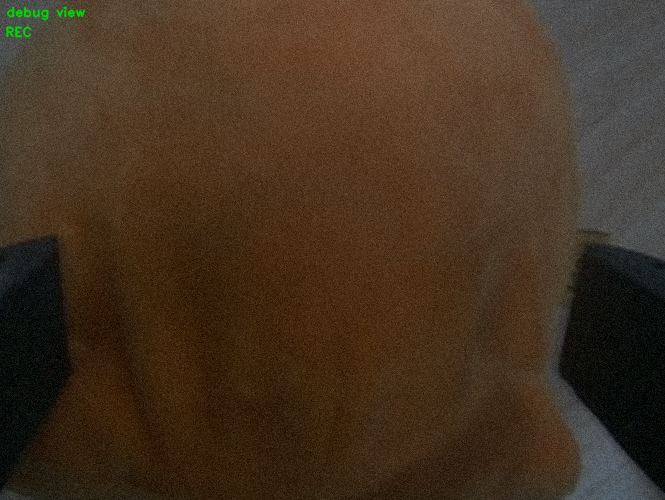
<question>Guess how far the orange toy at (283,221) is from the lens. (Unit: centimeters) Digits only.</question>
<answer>8.4</answer>
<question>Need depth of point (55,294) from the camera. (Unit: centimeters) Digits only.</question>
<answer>7.9</answer>
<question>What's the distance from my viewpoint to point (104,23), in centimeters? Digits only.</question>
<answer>9.5</answer>
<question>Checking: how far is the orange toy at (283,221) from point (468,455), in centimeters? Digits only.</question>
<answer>5.3</answer>
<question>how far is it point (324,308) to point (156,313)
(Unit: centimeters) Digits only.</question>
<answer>2.6</answer>
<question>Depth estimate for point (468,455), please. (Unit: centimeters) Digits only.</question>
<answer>10.3</answer>
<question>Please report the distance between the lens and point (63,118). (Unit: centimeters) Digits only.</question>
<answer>9.8</answer>
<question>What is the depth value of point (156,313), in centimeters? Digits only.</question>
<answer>8.9</answer>
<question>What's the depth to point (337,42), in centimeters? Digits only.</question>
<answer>9.1</answer>
